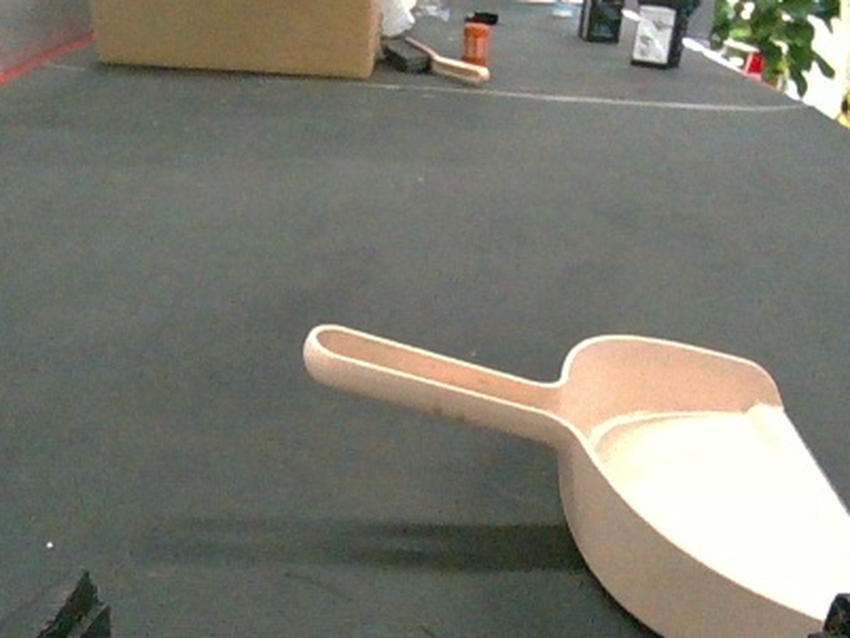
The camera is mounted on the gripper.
What length does the handle near (363,363) have?
1. 19 cm
2. 7 cm
3. 5 cm
4. 12 cm
Answer:
4. 12 cm
Tell me the distance from the viewpoint to the handle near (363,363).
1. 25 cm
2. 37 cm
Answer:
2. 37 cm
